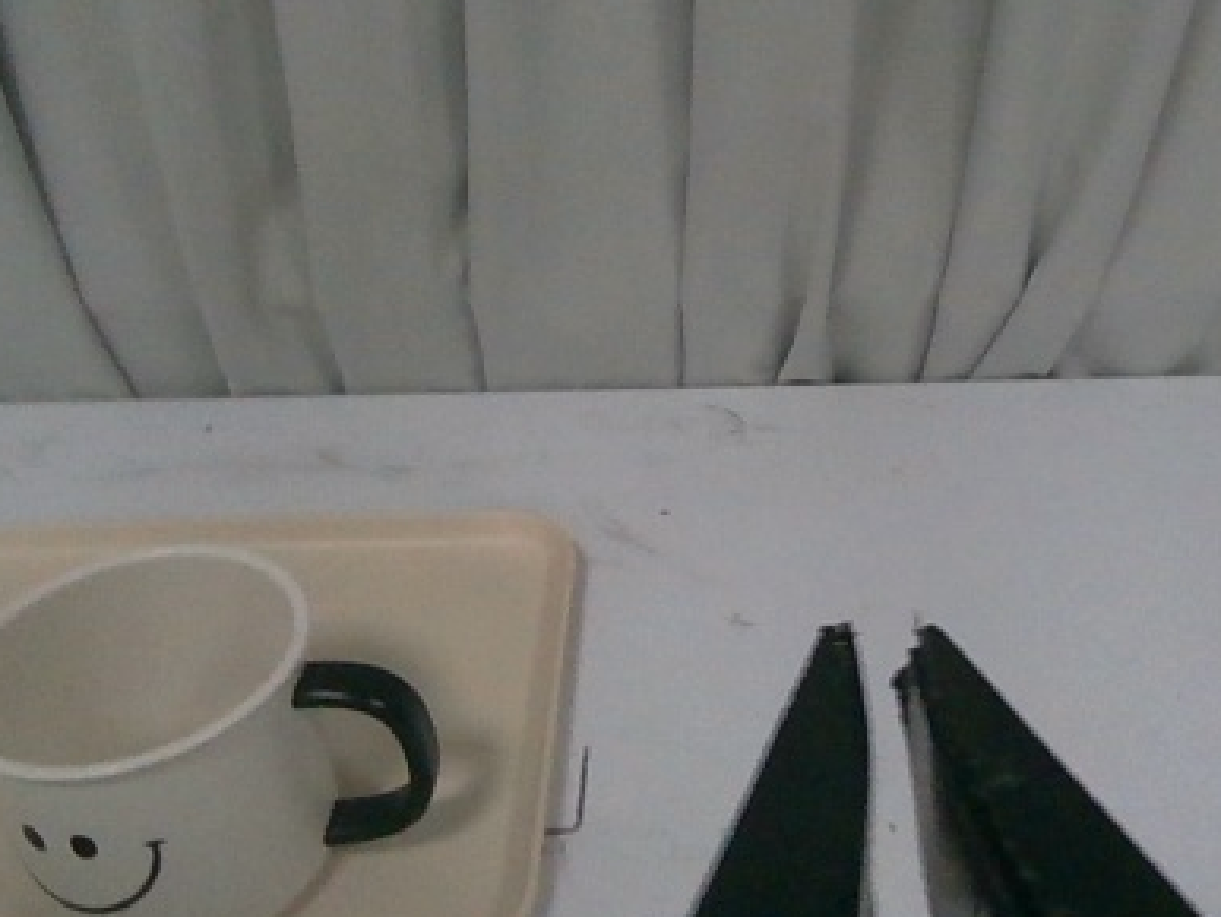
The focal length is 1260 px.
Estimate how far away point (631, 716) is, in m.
0.453
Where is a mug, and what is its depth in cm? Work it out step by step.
Location: (131, 700)
Opposite edges: (106, 561), (281, 912)
Size in the image = √((281 - 106)² + (912 - 561)²) = 392 px
Real size ≈ 11.7 cm
Depth = focal length · real size / size in the image = 1260 · 11.7 / 392 = 37.6 cm
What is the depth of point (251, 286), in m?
0.596
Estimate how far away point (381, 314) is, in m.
0.610
